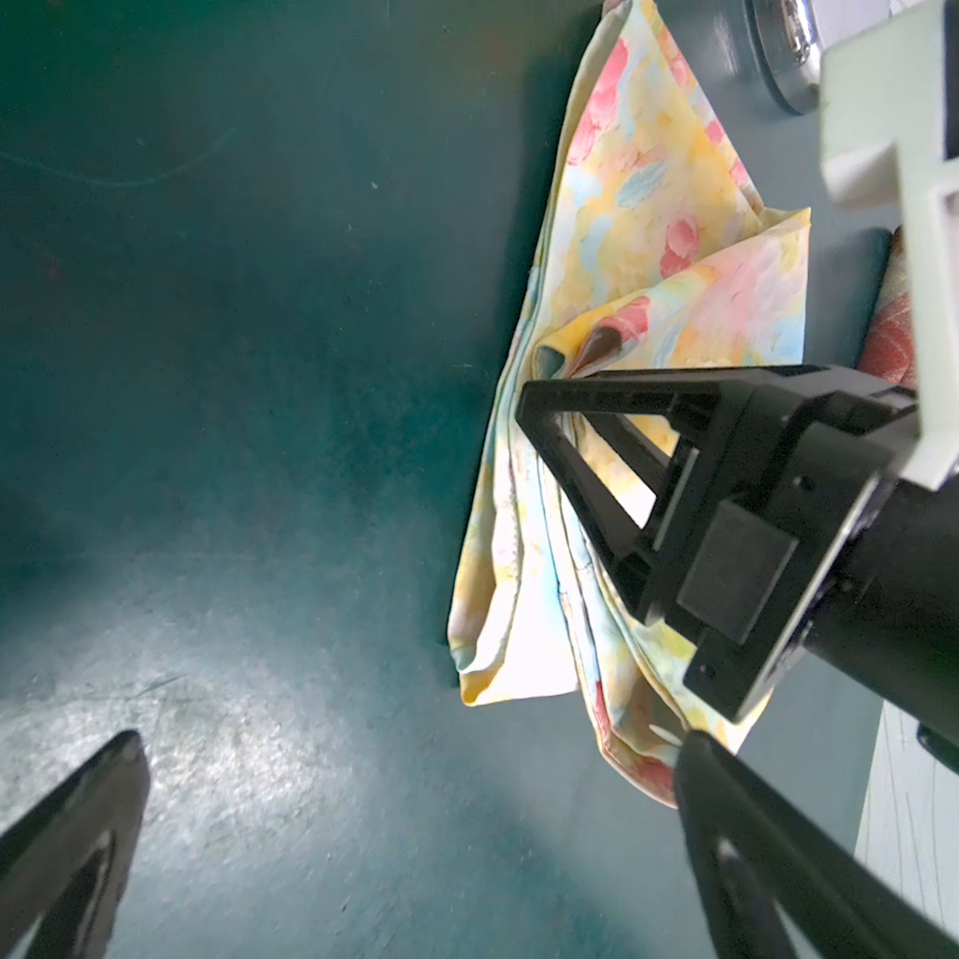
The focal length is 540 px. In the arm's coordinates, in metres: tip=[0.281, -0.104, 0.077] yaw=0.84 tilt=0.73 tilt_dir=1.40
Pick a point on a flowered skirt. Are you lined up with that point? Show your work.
Flowered skirt: at (646, 248)
Spot straight below the gripper: (263, 636)
Gap right in the image ≈ 0.159 m
Gap up in the image ≈ 0.118 m
Image right, in the arm's axes = (cos(yaw), sin(yaw)) = (cos(0.84), sin(0.84)) = (0.667, 0.745)
Image up, in the arm's axes = (-sin(yaw), cos(yaw)) = (-0.745, 0.667)
Move = gap right × image right + gap up × image up = 0.159 × (0.667, 0.745) + 0.118 × (-0.745, 0.667) = (0.018, 0.197) m
Target = tip + move = (0.281, -0.104) + (0.018, 0.197) = (0.299, 0.093) m
Length of the move = √(0.018² + 0.197²) = 0.198 m
Lined up (within 0.02 m)? 0.198 ≥ 0.02, so no
